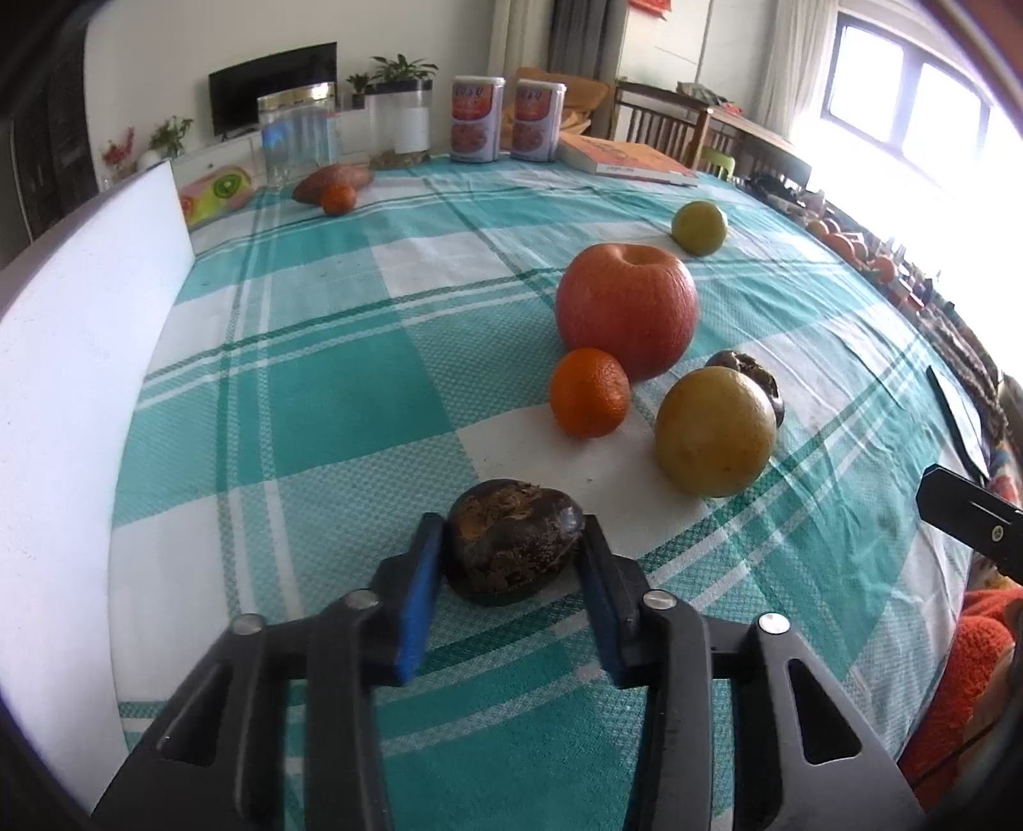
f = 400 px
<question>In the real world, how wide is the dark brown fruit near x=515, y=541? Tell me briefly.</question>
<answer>Close to 0.036 meters.</answer>
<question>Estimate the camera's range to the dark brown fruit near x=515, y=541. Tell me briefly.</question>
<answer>The dark brown fruit near x=515, y=541 sits about 0.101 meters away.</answer>
